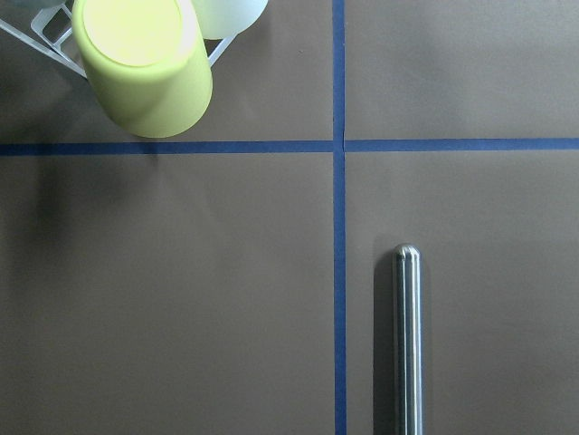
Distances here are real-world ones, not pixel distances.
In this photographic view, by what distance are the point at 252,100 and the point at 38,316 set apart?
255mm

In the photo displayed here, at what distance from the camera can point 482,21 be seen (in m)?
0.345

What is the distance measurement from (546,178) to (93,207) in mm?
378

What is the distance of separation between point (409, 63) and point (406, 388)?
10.44 inches

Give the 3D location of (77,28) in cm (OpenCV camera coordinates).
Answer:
(-9.5, -8.5, 18.7)

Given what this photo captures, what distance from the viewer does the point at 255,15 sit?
0.264m

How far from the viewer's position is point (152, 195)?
34.9 centimetres

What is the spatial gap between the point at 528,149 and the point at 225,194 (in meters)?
0.255

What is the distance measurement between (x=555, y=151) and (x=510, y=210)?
0.061m

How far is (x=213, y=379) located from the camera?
1.163ft

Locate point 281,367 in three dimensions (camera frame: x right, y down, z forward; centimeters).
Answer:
(-0.7, 12.4, 35.5)

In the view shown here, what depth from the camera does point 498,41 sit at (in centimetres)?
34.6

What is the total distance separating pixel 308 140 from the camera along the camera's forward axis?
0.349 meters

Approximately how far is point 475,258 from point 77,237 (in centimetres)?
33.3

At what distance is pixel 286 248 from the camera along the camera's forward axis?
13.85 inches

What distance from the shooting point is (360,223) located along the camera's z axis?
0.351 metres

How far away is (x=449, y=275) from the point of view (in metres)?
0.353

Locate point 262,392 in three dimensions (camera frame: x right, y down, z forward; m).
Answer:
(-0.023, 0.146, 0.355)
